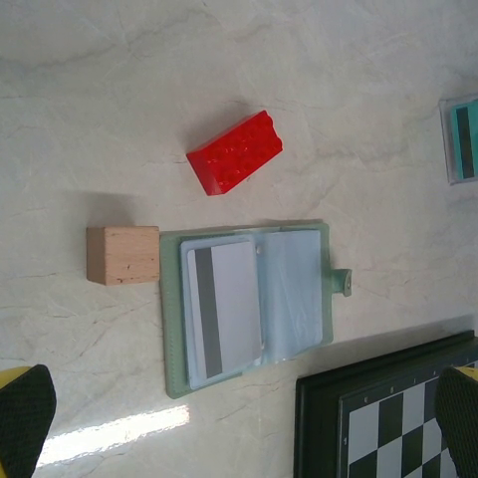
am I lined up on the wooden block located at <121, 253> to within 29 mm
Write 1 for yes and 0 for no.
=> 0
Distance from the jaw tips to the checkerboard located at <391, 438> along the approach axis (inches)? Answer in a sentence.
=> The forward offset of the checkerboard located at <391, 438> from the gripper's fingertips along the tool axis is 6.3 in.
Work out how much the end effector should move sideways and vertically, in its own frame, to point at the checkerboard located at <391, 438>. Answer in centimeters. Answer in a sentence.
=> In the gripper's frame, pointing the fingers straight at the checkerboard located at <391, 438> calls for a shift of 13.1 cm to the right and 23.3 cm down.
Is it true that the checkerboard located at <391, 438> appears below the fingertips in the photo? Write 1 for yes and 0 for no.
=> 1.
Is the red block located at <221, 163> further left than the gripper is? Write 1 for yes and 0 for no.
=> 1
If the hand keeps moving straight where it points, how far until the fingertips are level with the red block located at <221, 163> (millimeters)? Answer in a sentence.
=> Projected onto the approach axis, the distance from the fingertips to the red block located at <221, 163> comes to 177 mm.
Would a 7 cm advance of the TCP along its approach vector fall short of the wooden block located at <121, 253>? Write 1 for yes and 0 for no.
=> 1
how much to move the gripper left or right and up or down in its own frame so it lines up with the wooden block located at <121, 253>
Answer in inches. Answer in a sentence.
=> The in-plane displacement from the gripper axis to the wooden block located at <121, 253> amounts to 2.4 in to the left and 0.8 in down.
